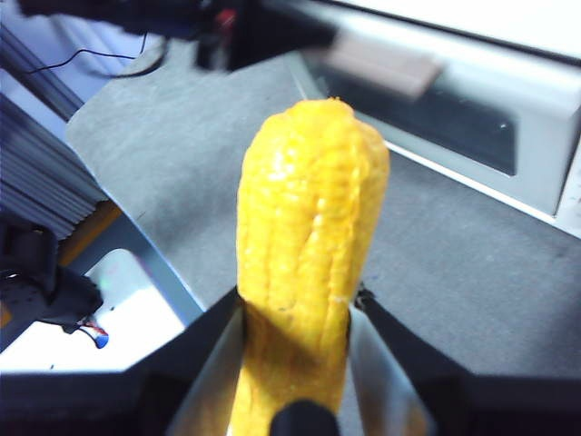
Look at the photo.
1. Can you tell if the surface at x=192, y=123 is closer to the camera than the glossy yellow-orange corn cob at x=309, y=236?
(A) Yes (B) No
(B)
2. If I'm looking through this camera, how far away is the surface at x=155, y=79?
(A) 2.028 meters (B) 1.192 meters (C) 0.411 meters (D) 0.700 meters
(D)
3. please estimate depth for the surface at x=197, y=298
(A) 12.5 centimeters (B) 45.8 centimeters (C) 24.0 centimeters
(B)
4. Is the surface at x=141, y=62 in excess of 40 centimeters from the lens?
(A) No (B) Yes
(B)
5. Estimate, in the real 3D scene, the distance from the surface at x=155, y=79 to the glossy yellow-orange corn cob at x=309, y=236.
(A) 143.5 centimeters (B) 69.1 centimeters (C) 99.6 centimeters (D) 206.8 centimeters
(B)
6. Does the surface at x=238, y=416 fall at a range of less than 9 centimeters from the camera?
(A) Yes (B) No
(B)
